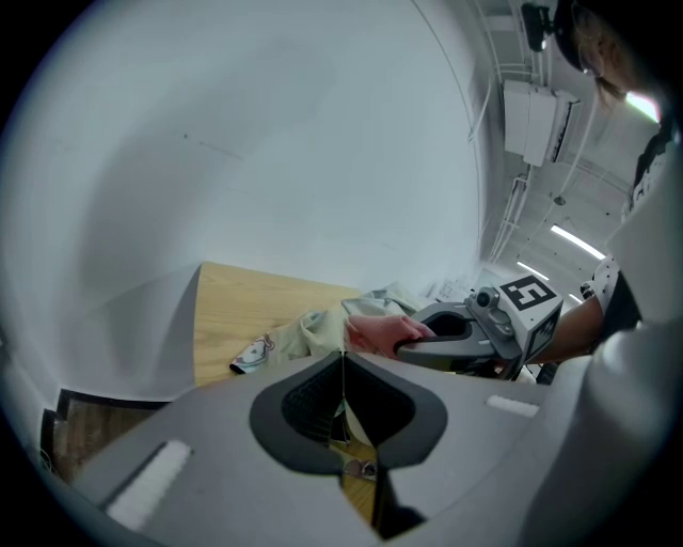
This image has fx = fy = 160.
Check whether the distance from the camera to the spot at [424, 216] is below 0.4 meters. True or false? false
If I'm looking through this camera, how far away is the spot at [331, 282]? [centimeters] about 62.8 centimeters
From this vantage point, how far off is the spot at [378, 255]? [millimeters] about 734 millimeters
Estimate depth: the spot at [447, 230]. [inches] about 46.2 inches
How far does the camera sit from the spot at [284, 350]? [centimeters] about 19.1 centimeters
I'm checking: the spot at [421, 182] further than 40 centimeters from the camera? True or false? true
